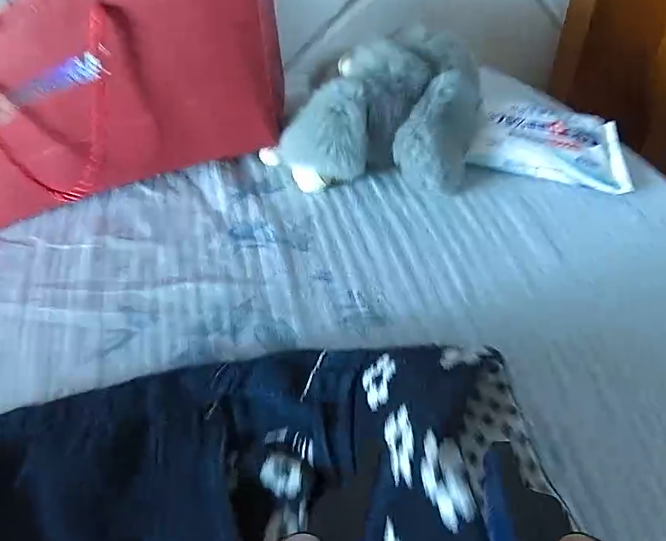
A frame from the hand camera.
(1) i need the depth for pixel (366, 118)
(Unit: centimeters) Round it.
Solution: around 27 cm
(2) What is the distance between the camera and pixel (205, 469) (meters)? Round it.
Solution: around 0.17 m
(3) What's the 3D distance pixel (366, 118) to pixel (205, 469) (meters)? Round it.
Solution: around 0.21 m
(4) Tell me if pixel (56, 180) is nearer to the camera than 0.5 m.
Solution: yes
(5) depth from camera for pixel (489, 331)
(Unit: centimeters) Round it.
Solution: around 22 cm
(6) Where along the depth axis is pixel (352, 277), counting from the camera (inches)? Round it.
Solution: around 10 in
